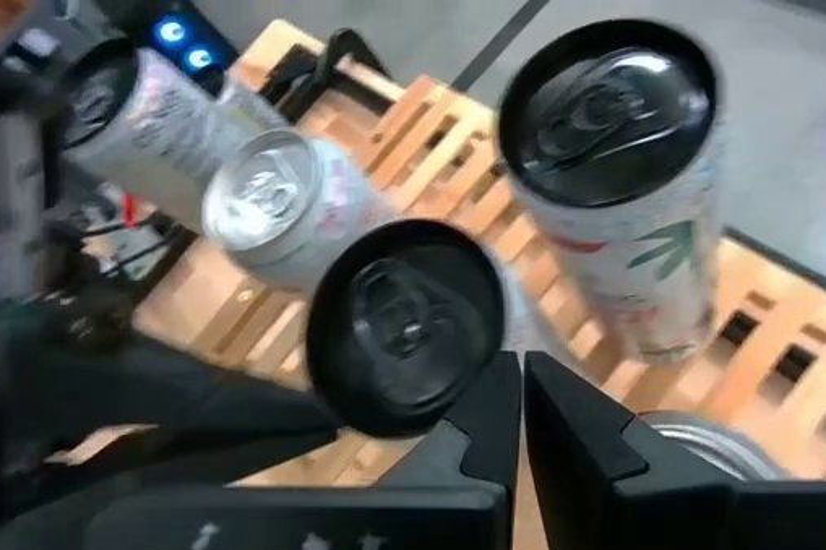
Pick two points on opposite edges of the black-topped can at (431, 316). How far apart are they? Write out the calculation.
True size ≈ 5.4 cm
Edge pixels: (308, 368), (516, 281)
Size in the image = √((516 - 308)² + (368 - 281)²) = 225 px
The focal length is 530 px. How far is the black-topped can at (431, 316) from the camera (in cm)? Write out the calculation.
Depth = focal length · true size / size in the image = 530 · 5.4 / 225 = 12.7 cm
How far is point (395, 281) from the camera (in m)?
0.130
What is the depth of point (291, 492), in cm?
3.6
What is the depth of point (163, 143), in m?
0.215
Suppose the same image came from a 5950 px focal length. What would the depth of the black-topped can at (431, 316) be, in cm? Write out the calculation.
Depth = focal length · true size / size in the image = 5950 · 5.4 / 225 = 142.8 cm
